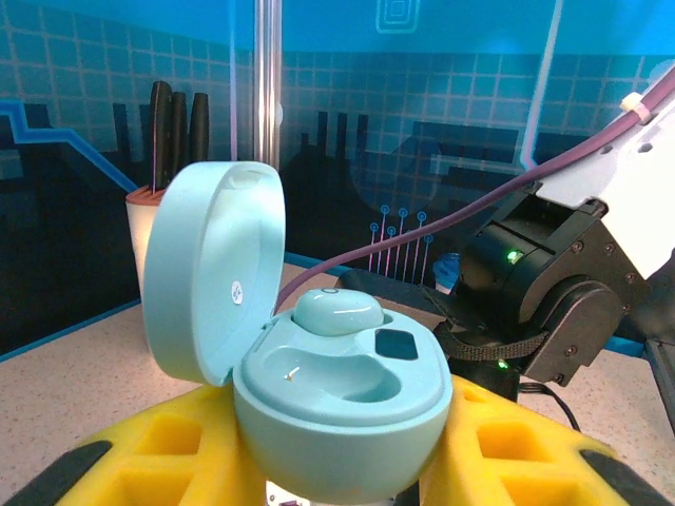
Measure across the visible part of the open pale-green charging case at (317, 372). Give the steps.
True size: about 5.7 cm
Edge pixels: (159, 209), (417, 475)
Size in the image = sqrt((417 - 159)^2 + (475 - 209)^2) = 371 px
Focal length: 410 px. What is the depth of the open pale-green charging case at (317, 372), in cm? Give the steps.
Distance from the camera = focal length * true size / size in the image = 410 * 5.7 / 371 = 6.3 cm
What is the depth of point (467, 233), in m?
0.72
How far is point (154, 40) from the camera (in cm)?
61.1
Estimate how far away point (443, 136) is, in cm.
70.2
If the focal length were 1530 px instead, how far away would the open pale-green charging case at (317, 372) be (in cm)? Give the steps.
Distance from the camera = focal length * true size / size in the image = 1530 * 5.7 / 371 = 23.5 cm
